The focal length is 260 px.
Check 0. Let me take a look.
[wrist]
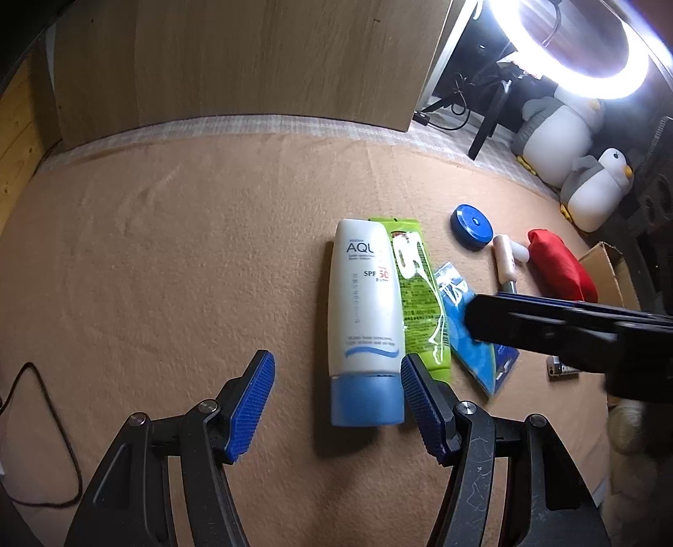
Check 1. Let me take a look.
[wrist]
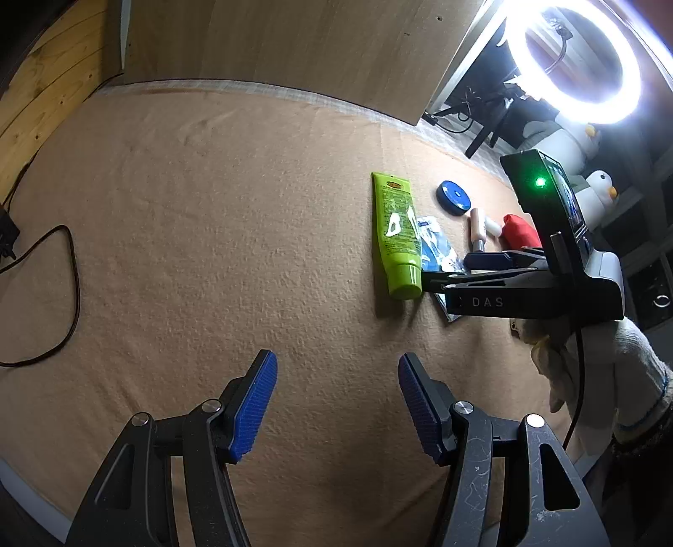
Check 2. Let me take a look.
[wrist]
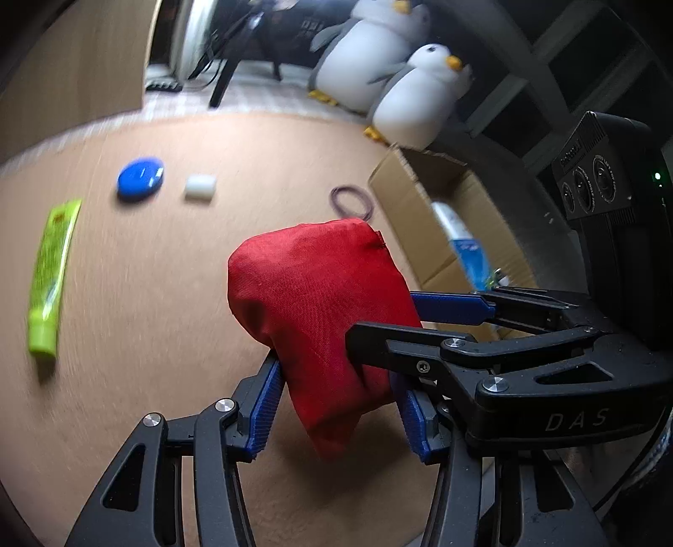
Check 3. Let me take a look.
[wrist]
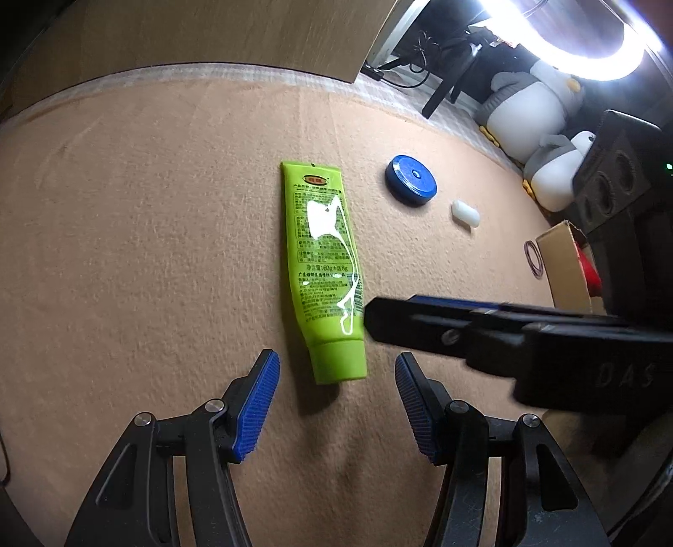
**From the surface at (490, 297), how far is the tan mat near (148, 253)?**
0.275m.

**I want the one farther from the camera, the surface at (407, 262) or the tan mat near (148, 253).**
The surface at (407, 262).

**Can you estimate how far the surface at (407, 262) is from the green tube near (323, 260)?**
0.073m.

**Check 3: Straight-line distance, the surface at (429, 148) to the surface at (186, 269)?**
0.281m.

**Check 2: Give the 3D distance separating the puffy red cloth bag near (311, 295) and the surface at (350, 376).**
0.038m.

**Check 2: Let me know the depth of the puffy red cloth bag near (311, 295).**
0.108m.

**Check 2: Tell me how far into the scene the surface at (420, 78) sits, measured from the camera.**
0.276m.

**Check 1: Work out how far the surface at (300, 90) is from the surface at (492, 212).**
0.355m.

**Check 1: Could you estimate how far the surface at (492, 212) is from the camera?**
0.336m.

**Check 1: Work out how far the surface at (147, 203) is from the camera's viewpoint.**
0.179m.

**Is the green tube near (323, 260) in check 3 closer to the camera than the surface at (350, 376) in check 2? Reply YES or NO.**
NO.

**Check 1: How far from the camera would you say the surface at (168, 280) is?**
0.164m.

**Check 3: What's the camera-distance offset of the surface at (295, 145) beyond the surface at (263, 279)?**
0.042m.

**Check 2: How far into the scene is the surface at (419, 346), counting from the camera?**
0.086m.

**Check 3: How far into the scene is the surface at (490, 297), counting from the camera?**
0.218m.

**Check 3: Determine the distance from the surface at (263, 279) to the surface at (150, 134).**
0.158m.

